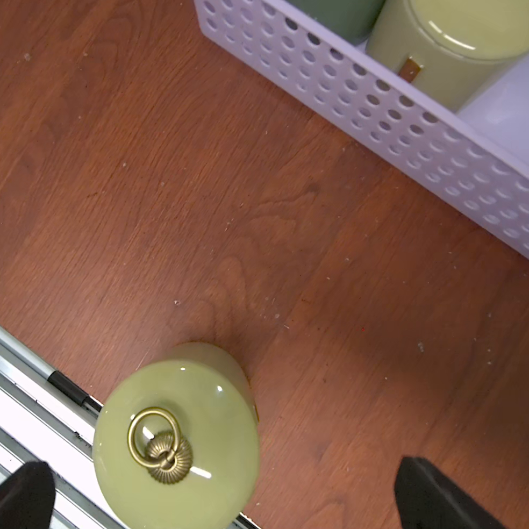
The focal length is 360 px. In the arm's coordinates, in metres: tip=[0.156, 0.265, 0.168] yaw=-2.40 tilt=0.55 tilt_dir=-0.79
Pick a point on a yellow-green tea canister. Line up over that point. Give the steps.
Yellow-green tea canister: at (175, 444)
Spot straight below the gripper: (233, 409)
Gap right in the picture ≈ -0.024 m
Gap up in the picture ≈ -0.012 m
Picture right, in the arm's axes = (cos(yaw), sin(yaw)) = (cos(-2.40), sin(-2.40)) = (-0.737, -0.675)
Picture up, in the arm's axes = (-sin(yaw), cos(yaw)) = (0.675, -0.737)
Move = gap right × picture right + gap up × picture up = -0.024 × (-0.737, -0.675) + (-0.012) × (0.675, -0.737) = (0.010, 0.025) m
Target = tip + move = (0.156, 0.265) + (0.010, 0.025) = (0.166, 0.290) m
Distance to move = √(0.010² + 0.025²) = 0.027 m
Lined up to begin with (within 0.02 m)? 0.027 ≥ 0.02, so no
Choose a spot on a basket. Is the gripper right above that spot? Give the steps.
Basket: at (398, 127)
Spot straight below the gripper: (233, 409)
Gap right in the picture ≈ 0.096 m
Gap up in the picture ≈ 0.142 m
Picture right, in the arm's axes = (cos(yaw), sin(yaw)) = (cos(-2.40), sin(-2.40)) = (-0.737, -0.675)
Picture up, in the arm's axes = (-sin(yaw), cos(yaw)) = (0.675, -0.737)
Move = gap right × picture right + gap up × picture up = 0.096 × (-0.737, -0.675) + 0.142 × (0.675, -0.737) = (0.025, -0.169) m
Target = tip + move = (0.156, 0.265) + (0.025, -0.169) = (0.181, 0.096) m
Distance to move = √(0.025² + (-0.169)²) = 0.171 m
Lined up (within 0.02 m)? 0.171 ≥ 0.02, so no
